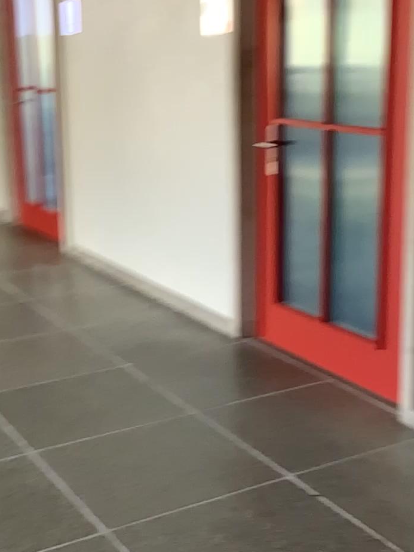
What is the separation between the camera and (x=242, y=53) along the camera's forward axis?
4527mm

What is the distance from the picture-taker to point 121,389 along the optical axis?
4127 millimetres

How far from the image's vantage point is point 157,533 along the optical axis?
2946 millimetres

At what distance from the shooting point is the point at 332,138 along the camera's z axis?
13.7 ft

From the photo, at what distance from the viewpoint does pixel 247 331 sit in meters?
4.75

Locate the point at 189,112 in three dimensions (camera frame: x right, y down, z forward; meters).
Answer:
(-0.09, -0.85, 4.96)

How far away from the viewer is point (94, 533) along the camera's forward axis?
2.95m

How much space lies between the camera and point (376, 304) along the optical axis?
3827 millimetres

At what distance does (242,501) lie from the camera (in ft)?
10.3

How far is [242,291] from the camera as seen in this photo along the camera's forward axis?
15.6 feet
